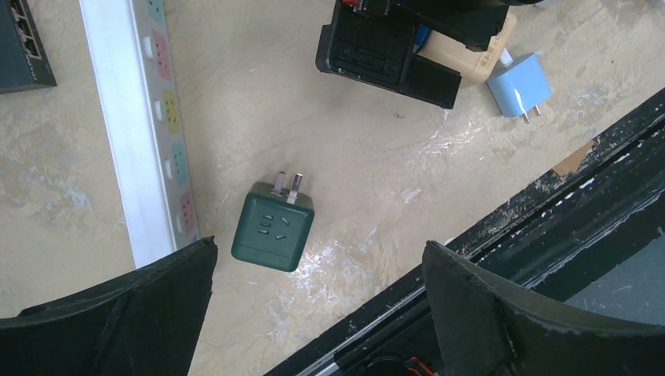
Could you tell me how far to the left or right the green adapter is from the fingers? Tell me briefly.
Probably 4.3 centimetres left.
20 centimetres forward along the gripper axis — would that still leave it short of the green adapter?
No.
